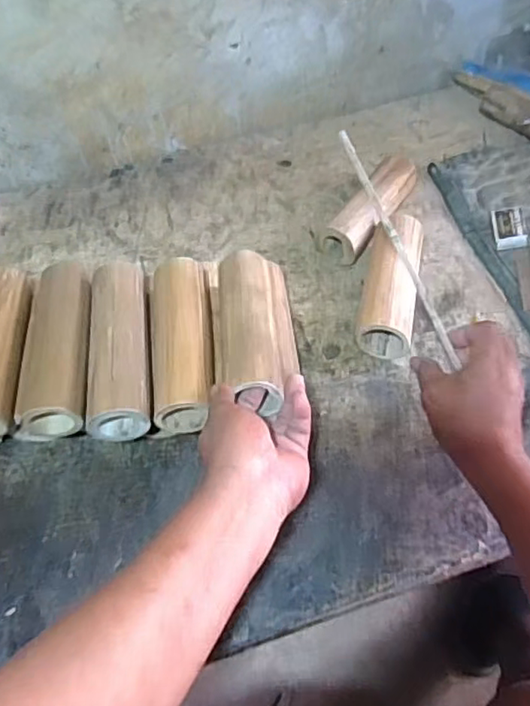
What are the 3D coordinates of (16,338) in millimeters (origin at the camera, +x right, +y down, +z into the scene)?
(-253, -15, 606)

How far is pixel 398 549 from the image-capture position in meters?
0.543

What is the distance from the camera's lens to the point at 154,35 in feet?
2.524

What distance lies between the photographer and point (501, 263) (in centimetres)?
73.7

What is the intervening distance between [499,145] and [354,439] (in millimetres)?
546

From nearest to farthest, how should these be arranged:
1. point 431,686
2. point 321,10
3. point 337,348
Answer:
1. point 337,348
2. point 321,10
3. point 431,686

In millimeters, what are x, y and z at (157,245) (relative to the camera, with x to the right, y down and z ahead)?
(-141, -141, 781)

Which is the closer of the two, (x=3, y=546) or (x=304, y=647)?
(x=3, y=546)

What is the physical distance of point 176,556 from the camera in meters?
0.374

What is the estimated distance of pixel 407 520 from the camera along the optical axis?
1.827 ft

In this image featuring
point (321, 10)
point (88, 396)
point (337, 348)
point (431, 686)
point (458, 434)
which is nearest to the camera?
point (458, 434)

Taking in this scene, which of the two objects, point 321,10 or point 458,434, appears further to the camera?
point 321,10

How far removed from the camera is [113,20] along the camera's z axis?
0.741 metres

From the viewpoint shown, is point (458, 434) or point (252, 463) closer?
point (252, 463)

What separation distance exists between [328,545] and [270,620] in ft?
0.272

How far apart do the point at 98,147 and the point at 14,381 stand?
0.436 metres

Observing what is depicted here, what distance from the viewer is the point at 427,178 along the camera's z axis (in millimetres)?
834

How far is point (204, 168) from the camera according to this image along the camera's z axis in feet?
2.883

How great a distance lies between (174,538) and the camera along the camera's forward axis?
0.383 m

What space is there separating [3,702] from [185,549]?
0.404 feet

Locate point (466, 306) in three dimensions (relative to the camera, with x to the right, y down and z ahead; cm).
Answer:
(23.6, -5.5, 70.7)

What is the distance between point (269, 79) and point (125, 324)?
49.7 centimetres

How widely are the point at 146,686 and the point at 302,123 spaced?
0.820 metres
